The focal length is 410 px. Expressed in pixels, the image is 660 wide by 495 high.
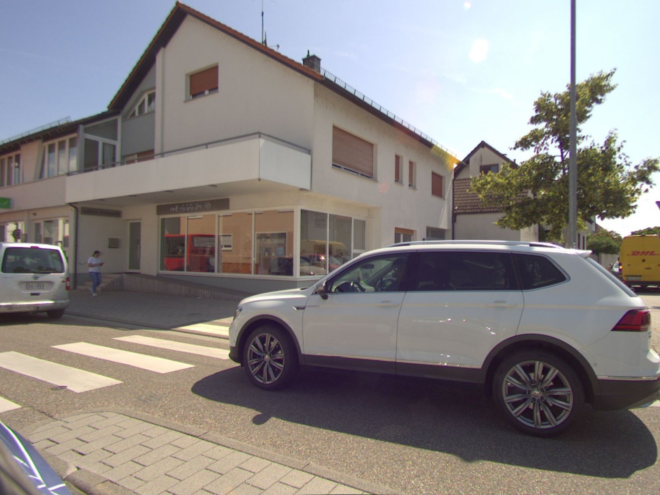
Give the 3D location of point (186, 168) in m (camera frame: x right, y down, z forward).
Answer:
(-4.41, -2.38, 12.90)

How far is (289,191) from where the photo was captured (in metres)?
13.4

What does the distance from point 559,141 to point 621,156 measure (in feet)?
5.65

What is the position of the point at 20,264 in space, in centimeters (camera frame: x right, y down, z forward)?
(-716, 38, 988)

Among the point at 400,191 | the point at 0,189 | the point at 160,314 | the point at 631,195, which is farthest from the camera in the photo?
the point at 0,189

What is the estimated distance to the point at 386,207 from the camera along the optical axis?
16922 millimetres

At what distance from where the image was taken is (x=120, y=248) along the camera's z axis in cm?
1928

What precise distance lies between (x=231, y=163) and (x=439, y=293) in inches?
360

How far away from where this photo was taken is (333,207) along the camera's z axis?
14840 millimetres

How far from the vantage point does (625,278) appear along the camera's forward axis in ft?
10.8

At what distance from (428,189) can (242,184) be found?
36.8ft

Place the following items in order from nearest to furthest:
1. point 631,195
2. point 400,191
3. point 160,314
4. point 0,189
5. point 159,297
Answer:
point 631,195 < point 160,314 < point 159,297 < point 400,191 < point 0,189

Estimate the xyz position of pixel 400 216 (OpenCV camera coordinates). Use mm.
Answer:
(3112, -1308, 17946)

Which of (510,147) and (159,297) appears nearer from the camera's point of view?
(510,147)

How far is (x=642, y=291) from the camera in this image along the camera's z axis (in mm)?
3219

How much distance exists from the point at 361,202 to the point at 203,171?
19.0 feet

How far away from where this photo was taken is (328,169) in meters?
13.7

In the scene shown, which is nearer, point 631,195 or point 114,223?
point 631,195

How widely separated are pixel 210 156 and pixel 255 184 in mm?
1476

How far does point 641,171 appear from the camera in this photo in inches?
324

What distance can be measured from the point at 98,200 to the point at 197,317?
871cm

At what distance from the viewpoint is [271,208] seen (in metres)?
14.0

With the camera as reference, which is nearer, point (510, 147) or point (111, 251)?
point (510, 147)
